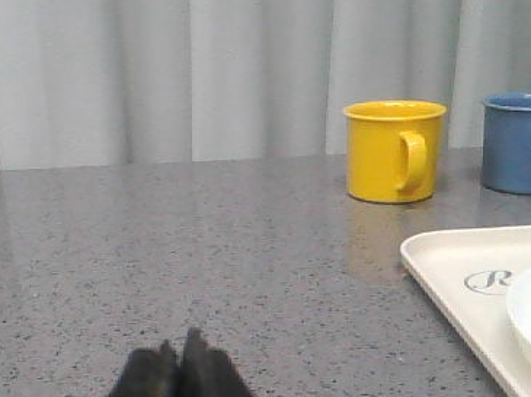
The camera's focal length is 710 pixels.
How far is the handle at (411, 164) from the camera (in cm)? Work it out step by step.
Actual size: about 4.4 cm
Endpoints: (410, 190), (414, 132)
Apparent size = sqrt((414 - 410)^2 + (190 - 132)^2) = 58 px
Depth = focal length * actual size / apparent size = 710 * 4.4 / 58 = 53.9 cm
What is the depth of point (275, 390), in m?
0.306
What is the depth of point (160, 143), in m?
0.729
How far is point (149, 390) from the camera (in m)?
0.101
